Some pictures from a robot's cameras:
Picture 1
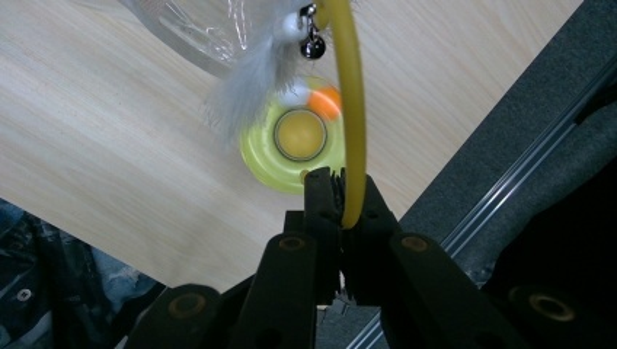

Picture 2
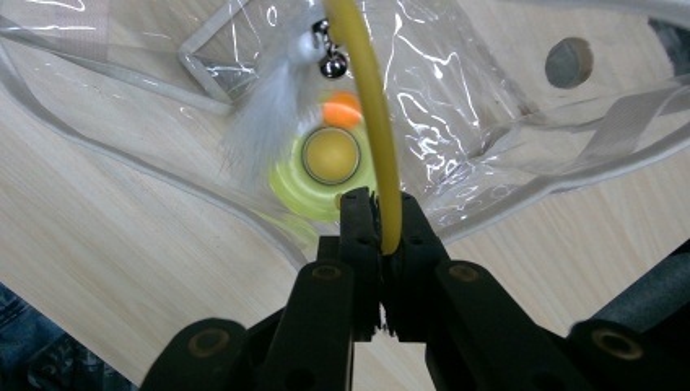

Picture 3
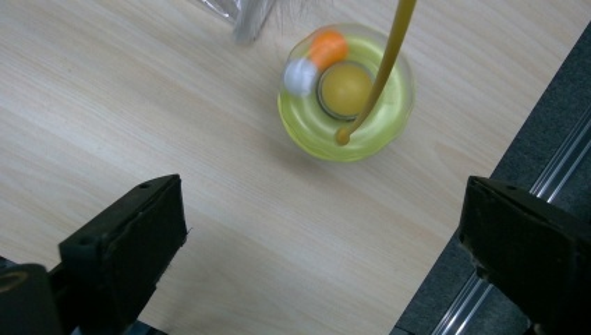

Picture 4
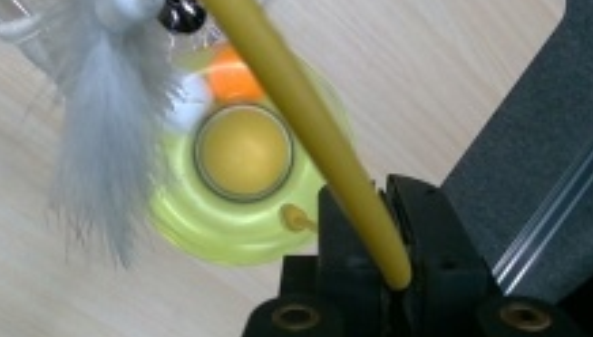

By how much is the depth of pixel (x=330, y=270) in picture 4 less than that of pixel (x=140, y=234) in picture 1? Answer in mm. 279 millimeters
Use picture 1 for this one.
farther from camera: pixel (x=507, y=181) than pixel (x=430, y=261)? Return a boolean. true
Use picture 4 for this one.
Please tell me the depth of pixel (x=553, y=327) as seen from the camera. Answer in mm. 67 millimeters
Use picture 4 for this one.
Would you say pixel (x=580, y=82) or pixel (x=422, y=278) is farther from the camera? pixel (x=580, y=82)
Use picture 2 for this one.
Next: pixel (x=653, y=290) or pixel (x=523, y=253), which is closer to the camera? pixel (x=523, y=253)
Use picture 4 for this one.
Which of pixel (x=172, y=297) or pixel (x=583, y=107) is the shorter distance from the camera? pixel (x=172, y=297)
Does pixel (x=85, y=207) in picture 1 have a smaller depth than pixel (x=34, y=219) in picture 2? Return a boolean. false
